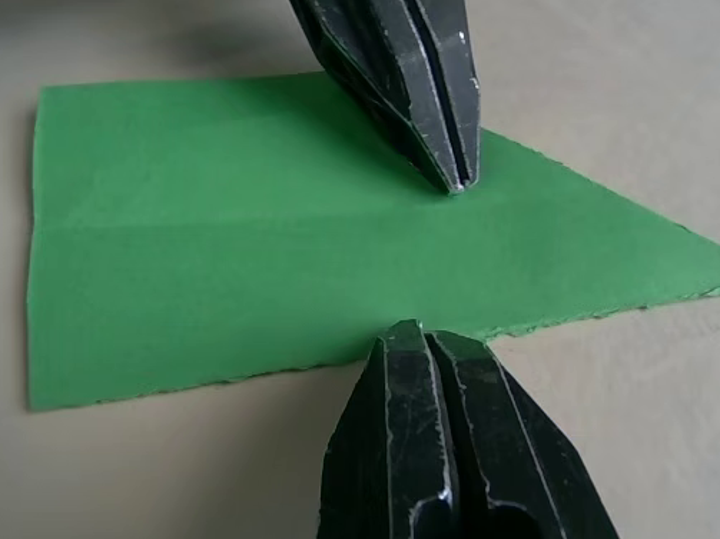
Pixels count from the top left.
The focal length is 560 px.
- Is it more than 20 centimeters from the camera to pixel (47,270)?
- No.
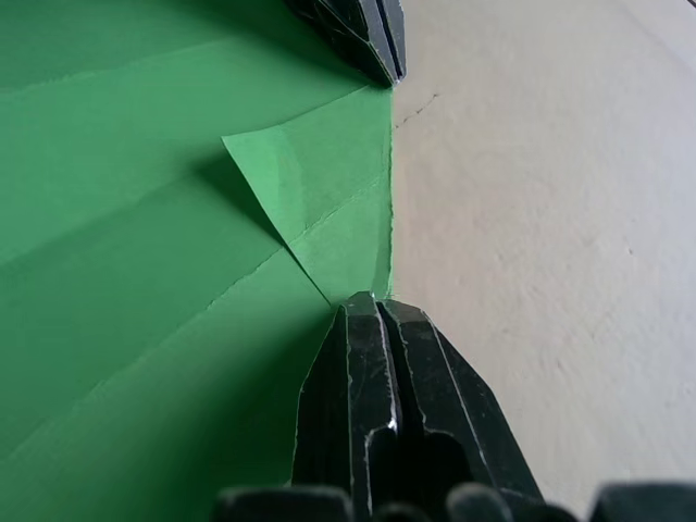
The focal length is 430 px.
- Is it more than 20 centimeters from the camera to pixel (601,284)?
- No.
